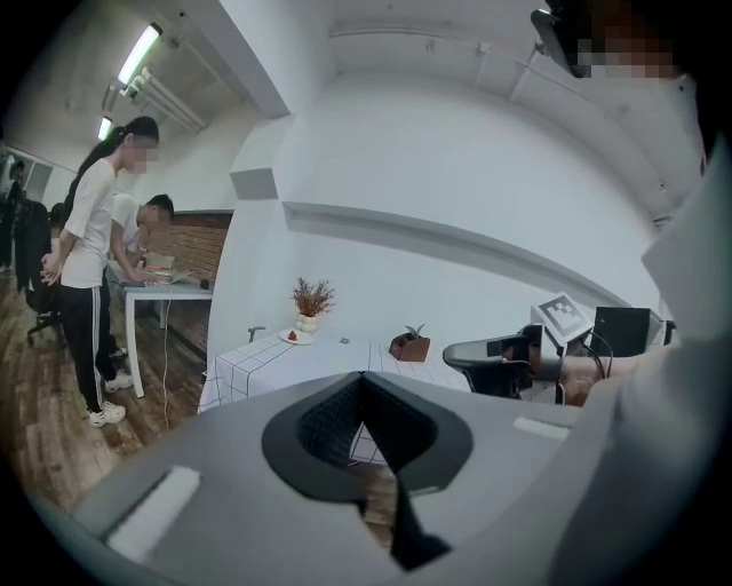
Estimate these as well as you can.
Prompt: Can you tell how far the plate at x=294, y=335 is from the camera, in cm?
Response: 66.7 cm

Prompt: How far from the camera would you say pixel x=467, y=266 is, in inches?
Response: 38.8 in

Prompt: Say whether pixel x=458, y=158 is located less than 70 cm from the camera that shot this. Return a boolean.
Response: false

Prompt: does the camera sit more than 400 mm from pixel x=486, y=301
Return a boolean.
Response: true

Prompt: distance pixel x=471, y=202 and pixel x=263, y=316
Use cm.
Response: 150.6 cm

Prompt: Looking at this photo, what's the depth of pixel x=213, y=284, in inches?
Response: 49.6 in

